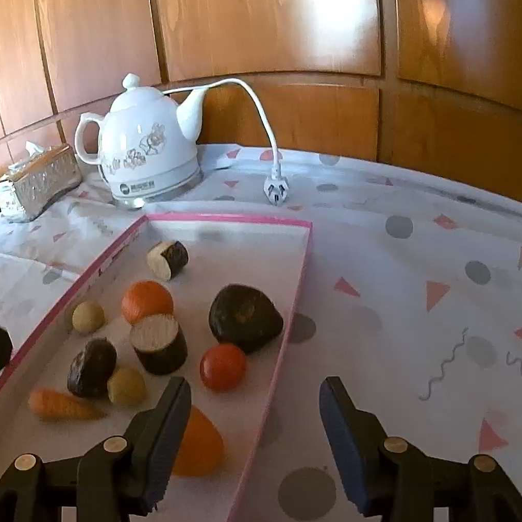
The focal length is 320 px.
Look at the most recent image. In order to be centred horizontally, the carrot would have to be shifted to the right.
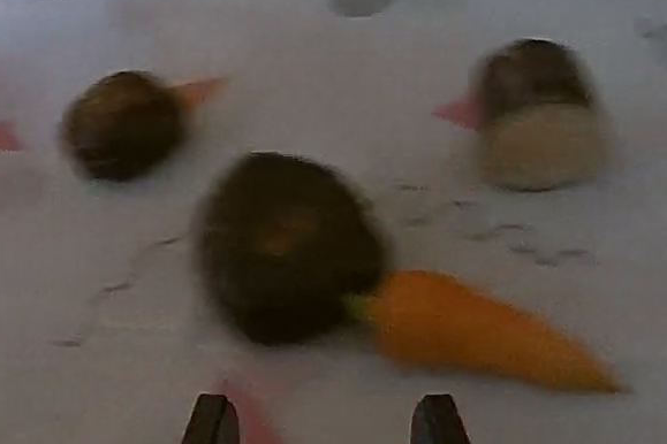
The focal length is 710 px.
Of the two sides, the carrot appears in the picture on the right.
